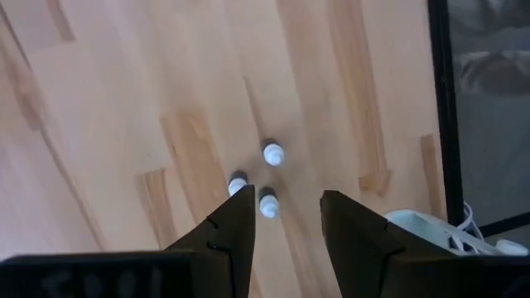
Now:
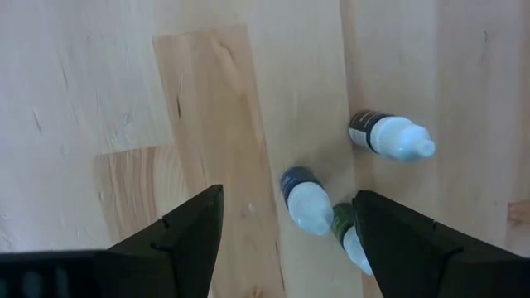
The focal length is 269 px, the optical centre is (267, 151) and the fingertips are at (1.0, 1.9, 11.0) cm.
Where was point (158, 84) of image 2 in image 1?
[163, 138]
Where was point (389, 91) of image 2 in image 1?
[279, 126]
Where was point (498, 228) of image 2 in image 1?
[356, 192]
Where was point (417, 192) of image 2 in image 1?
[303, 176]
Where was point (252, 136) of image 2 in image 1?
[212, 158]
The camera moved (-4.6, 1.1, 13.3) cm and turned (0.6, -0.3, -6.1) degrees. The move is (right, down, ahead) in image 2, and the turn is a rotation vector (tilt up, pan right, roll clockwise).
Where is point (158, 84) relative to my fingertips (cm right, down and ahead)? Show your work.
Same point in image 1: (163, 138)
Lens distortion: small
Without the rotation = (163, 138) rotated by (-0.6, 0.3, 6.1) degrees = (166, 130)
Disparity in y = 130 - 84 = 46 px
Pixels from centre = 130 - 151 = -21 px
Depth = (focal length * move down - pixels from centre * move ahead) / disparity = (269 * 1.1 - (-21) * 13.3) / 46 = (295.9 - (-279.3)) / 46 = 575.2 / 46 = 12.5 cm
Right of the camera = (x - centre x) * depth / focal length = (158 - 267) * 12.5 / 269 = -5.1 cm
Down from the camera = (y - centre y) * depth / focal length = (84 - 151) * 12.5 / 269 = -3.1 cm
Offset = (right, down, depth) - fingertips = (-5.1, -3.1, 12.5) - (1.0, 1.9, 11.0) = (-6.1, -5.0, 1.5) cm
Is that point where the fingertips would close? no
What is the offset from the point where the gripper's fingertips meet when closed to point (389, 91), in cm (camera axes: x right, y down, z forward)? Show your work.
Same point in image 1: (279, 126)
Lens distortion: small
Without the rotation = (279, 126) rotated by (-0.6, 0.3, 6.1) degrees = (283, 130)
Disparity in x = 283 - 389 = -106 px
Pixels from centre = 283 - 267 = 16 px
Depth = (focal length * move right - pixels from centre * move ahead) / disparity = (269 * (-4.6) - 16 * 13.3) / (-106) = (-1237.4 - 212.8) / (-106) = -1450.2 / (-106) = 13.7 cm
Right of the camera = (x - centre x) * depth / focal length = (389 - 267) * 13.7 / 269 = 6.2 cm
Down from the camera = (y - centre y) * depth / focal length = (91 - 151) * 13.7 / 269 = -3.1 cm
Offset = (right, down, depth) - fingertips = (6.2, -3.1, 13.7) - (1.0, 1.9, 11.0) = (5.2, -5.0, 2.7) cm
Is that point where the fingertips would close? no
